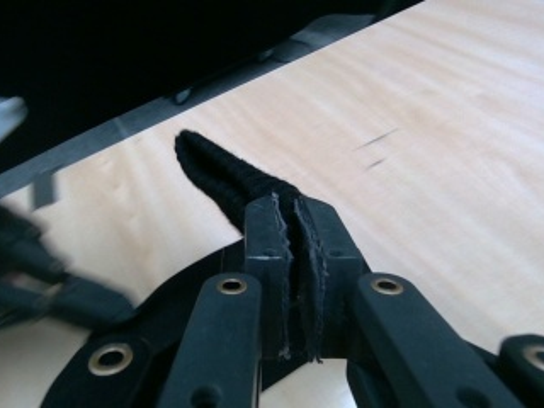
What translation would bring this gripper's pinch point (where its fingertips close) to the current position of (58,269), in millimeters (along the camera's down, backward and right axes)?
(28, -75, -115)

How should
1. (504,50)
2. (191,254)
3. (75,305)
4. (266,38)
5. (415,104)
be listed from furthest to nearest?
(266,38) > (504,50) > (415,104) > (191,254) > (75,305)

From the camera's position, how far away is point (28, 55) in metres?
1.052

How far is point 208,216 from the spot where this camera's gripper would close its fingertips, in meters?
0.156

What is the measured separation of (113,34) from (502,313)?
1.299 meters

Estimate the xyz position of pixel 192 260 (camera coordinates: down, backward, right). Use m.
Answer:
(0.037, -0.237, -0.051)

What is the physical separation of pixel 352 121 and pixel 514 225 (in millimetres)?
140

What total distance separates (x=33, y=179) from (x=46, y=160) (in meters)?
1.088

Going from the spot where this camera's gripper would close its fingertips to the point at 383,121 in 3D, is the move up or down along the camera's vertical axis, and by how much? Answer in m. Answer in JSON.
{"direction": "up", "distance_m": 0.073}

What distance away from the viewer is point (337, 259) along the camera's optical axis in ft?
0.231

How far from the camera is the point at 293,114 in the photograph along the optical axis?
326 millimetres

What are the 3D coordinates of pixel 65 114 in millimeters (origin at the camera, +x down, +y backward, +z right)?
(-301, -1205, -696)

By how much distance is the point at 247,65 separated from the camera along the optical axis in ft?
5.082

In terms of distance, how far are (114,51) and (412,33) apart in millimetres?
1089

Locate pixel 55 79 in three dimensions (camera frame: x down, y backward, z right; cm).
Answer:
(-39.6, -113.1, -68.7)

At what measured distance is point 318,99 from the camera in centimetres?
33.6

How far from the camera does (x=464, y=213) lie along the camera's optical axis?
0.770 feet

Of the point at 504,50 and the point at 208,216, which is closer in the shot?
the point at 208,216

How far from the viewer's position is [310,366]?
0.186 metres

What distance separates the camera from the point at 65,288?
0.601 ft

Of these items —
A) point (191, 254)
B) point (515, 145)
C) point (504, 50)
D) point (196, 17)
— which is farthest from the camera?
point (196, 17)

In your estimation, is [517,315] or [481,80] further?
[481,80]

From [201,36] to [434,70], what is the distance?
1.179m

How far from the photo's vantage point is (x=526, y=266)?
20.7cm

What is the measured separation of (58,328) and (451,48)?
40.3cm

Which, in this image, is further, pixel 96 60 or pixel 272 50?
pixel 272 50

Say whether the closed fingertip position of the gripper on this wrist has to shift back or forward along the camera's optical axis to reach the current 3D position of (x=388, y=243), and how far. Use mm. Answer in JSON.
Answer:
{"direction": "forward", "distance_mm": 115}
